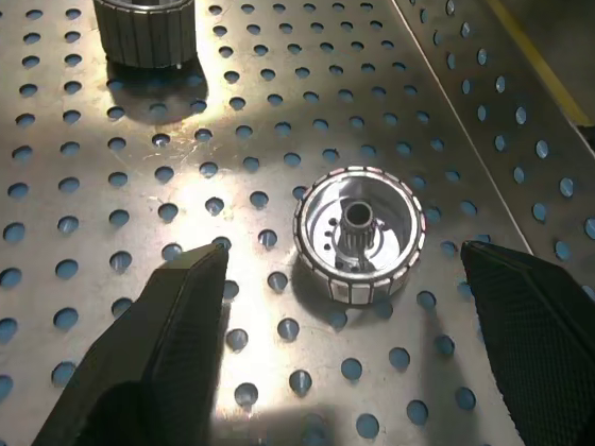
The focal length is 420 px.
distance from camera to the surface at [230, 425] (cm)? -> about 10.6 cm
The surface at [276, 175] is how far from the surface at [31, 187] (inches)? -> about 3.1 in
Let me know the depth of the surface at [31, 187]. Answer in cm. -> about 13.4 cm
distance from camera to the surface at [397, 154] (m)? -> about 0.156 m
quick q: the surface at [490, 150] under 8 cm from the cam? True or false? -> false
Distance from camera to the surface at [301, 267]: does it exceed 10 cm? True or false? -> true
